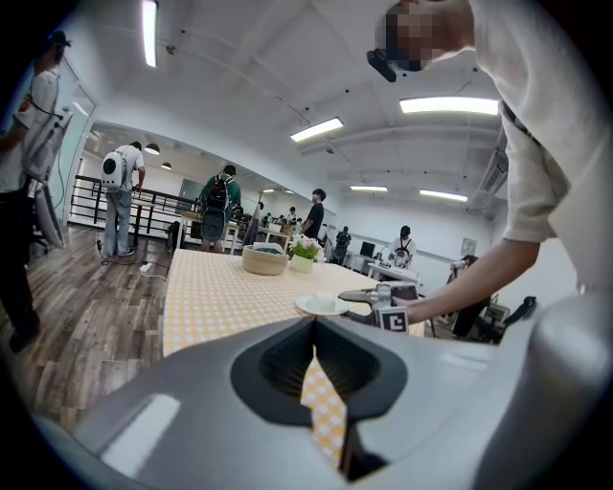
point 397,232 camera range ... 4.5 meters
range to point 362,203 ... 5.3 meters
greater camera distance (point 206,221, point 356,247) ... point 356,247
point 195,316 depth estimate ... 0.2 meters
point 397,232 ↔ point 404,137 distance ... 3.1 meters
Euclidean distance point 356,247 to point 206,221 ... 4.8 meters
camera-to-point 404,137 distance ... 2.1 meters
